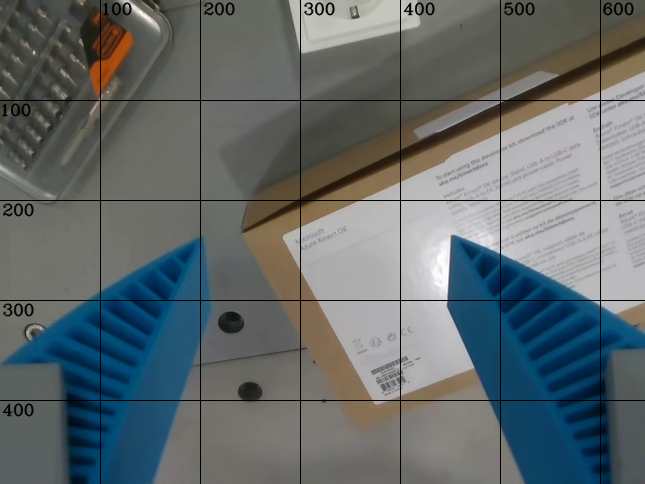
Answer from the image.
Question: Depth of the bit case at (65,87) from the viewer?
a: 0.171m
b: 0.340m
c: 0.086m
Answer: b

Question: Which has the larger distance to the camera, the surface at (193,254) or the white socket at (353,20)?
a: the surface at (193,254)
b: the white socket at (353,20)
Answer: b

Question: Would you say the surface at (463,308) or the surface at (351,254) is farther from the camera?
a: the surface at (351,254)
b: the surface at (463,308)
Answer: a

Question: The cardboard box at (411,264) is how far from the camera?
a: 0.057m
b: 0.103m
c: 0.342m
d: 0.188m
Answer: c

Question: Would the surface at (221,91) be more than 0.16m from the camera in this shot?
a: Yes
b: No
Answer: a

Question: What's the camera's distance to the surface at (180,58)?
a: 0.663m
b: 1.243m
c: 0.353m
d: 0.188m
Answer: c

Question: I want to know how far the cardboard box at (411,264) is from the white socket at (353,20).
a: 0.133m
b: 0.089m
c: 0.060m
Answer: a

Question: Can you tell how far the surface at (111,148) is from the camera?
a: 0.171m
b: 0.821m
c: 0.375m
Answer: c

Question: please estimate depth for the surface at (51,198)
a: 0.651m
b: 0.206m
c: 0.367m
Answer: c

